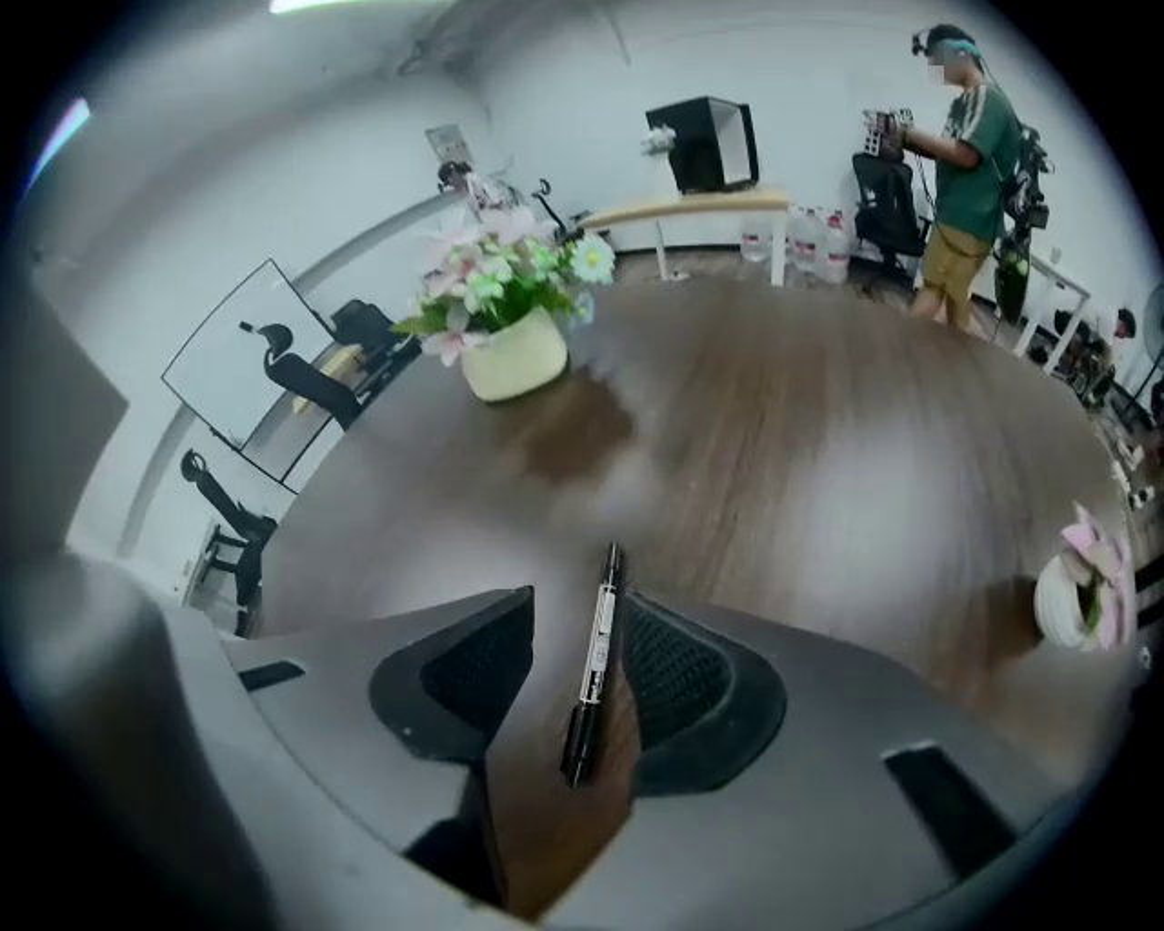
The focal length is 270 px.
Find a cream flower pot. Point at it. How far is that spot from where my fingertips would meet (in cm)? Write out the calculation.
Where the fingertips would meet: pixel (565, 588), depth ≈ 10.7 cm
Cream flower pot: pixel (522, 357), depth ≈ 28.2 cm
Forward = object depth − fingertip depth = 28.2 − 10.7 = 17.5 cm
Right of the fingertips ≈ -5.7 cm
Down from the fingertips ≈ -16.3 cm
Straight-line distance = √(forward² + right² + down²) = √(17.5² + (-5.7)² + (-16.3)²) = 24.6 cm
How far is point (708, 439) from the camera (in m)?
0.201
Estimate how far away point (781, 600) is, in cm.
12.3
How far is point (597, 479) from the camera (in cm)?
21.2
